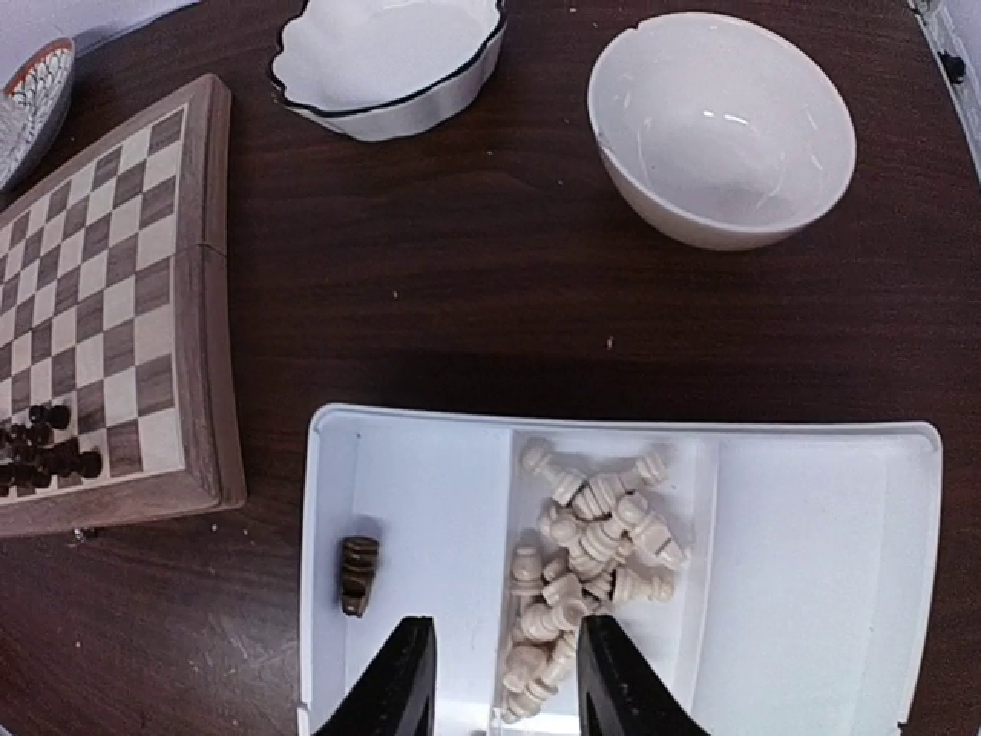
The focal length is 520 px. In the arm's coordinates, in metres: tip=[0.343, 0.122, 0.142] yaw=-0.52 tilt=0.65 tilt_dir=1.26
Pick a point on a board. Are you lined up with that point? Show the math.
Board: pixel (114, 292)
Where the gripper would land if lowered straight down: (552, 555)
Offset right in the picture ≈ -0.256 m
Offset up in the picture ≈ 0.138 m
Picture right, in the arm's axes = (cos(yaw), sin(yaw)) = (cos(-0.52), sin(-0.52)) = (0.868, -0.497)
Picture up, in the arm's axes = (-sin(yaw), cos(yaw)) = (0.497, 0.868)
Move = offset right × picture right + offset up × picture up = -0.256 × (0.868, -0.497) + 0.138 × (0.497, 0.868) = (-0.154, 0.247) m
New position = tip + move = (0.343, 0.122) + (-0.154, 0.247) = (0.189, 0.369) m
Distance to move = √((-0.154)² + 0.247²) = 0.291 m
Lined up (within 0.02 m)? 0.291 ≥ 0.02, so no
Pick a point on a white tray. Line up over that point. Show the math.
White tray: pixel (799, 640)
Where the gripper would land if lowered straight down: (552, 555)
Offset right in the picture ≈ 0.116 m
Offset up in the picture ≈ -0.052 m
Picture right, in the arm's axes = (cos(yaw), sin(yaw)) = (cos(-0.52), sin(-0.52)) = (0.868, -0.497)
Picture up, in the arm's axes = (-sin(yaw), cos(yaw)) = (0.497, 0.868)
Move = offset right × picture right + offset up × picture up = 0.116 × (0.868, -0.497) + (-0.052) × (0.497, 0.868) = (0.075, -0.103) m
New position = tip + move = (0.343, 0.122) + (0.075, -0.103) = (0.418, 0.019) m
Distance to move = √(0.075² + (-0.103)²) = 0.127 m
Lined up to begin with (within 0.02 m)? 0.127 ≥ 0.02, so no
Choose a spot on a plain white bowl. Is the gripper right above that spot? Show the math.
Plain white bowl: pixel (724, 131)
Where the gripper would land if lowered straight down: (552, 555)
Offset right in the picture ≈ 0.098 m
Offset up in the picture ≈ 0.195 m
Picture right, in the arm's axes = (cos(yaw), sin(yaw)) = (cos(-0.52), sin(-0.52)) = (0.868, -0.497)
Picture up, in the arm's axes = (-sin(yaw), cos(yaw)) = (0.497, 0.868)
Move = offset right × picture right + offset up × picture up = 0.098 × (0.868, -0.497) + 0.195 × (0.497, 0.868) = (0.182, 0.121) m
New position = tip + move = (0.343, 0.122) + (0.182, 0.121) = (0.525, 0.243) m
Distance to move = √(0.182² + 0.121²) = 0.219 m
Lined up (within 0.02 m)? 0.219 ≥ 0.02, so no
